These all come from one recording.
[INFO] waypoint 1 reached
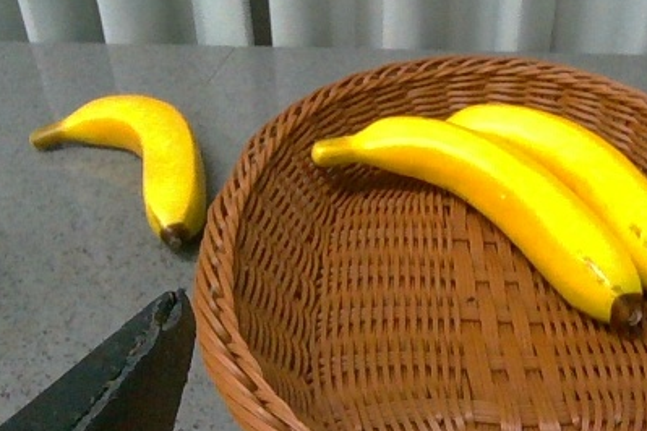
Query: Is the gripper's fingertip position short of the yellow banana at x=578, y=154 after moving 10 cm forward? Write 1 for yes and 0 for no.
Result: 1
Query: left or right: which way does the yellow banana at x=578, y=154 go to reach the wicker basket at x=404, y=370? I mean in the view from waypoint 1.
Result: left
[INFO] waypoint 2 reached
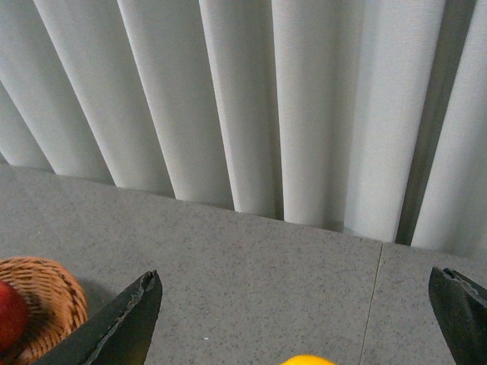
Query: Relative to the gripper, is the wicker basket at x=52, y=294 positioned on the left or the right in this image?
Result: left
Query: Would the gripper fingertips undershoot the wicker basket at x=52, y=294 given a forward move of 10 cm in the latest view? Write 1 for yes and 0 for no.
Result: 1
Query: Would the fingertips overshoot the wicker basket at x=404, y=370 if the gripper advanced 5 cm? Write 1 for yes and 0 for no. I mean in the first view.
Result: 0
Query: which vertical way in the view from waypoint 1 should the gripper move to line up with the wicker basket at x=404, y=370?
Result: down
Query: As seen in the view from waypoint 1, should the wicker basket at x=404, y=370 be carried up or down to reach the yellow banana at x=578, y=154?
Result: up
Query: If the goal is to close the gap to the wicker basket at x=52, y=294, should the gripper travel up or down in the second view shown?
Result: down
